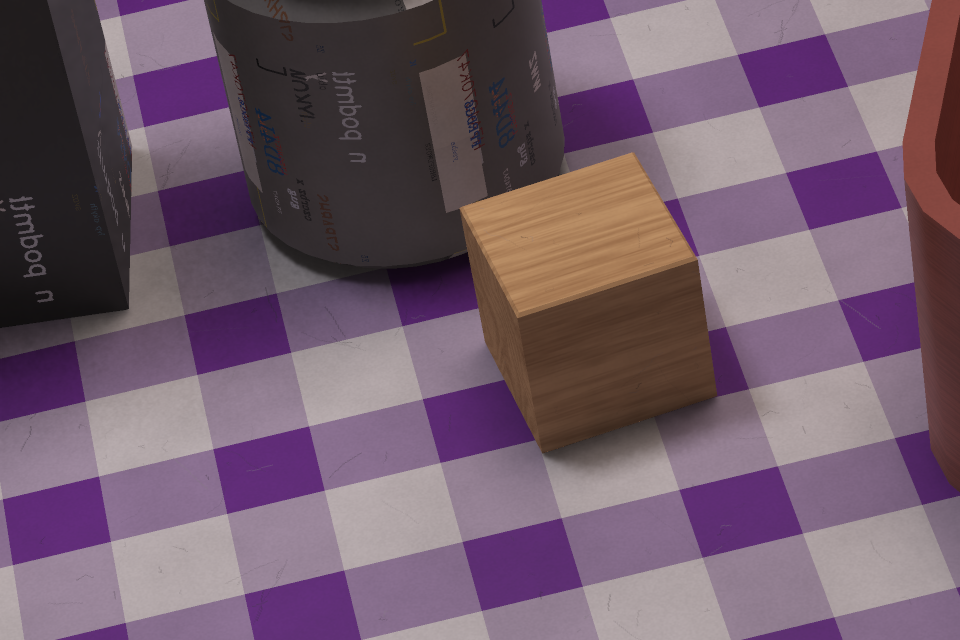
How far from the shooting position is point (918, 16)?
1.086 m

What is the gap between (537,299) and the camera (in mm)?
953

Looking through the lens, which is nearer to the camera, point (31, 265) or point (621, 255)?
point (621, 255)

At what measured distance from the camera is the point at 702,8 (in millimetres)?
1102

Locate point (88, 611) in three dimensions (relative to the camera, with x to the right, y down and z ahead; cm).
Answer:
(-9.1, 6.8, 96.1)

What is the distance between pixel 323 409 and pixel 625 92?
5.33 inches

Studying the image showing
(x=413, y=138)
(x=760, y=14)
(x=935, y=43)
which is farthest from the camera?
(x=760, y=14)

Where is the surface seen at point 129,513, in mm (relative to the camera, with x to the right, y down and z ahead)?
(-84, 46, 984)

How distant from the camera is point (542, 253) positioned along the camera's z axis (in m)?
0.965

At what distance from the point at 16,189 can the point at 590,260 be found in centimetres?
15.1

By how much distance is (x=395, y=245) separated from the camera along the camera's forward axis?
102.6 centimetres

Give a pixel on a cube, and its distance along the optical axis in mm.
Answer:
[589,301], 954 mm

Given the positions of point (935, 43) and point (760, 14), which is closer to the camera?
point (935, 43)

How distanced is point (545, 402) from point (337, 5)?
0.107 m

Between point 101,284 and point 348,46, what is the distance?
9.8cm

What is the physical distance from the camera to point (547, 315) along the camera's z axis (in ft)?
3.126

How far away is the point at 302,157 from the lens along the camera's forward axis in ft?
3.328

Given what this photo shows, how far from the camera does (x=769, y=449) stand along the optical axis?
0.969 metres
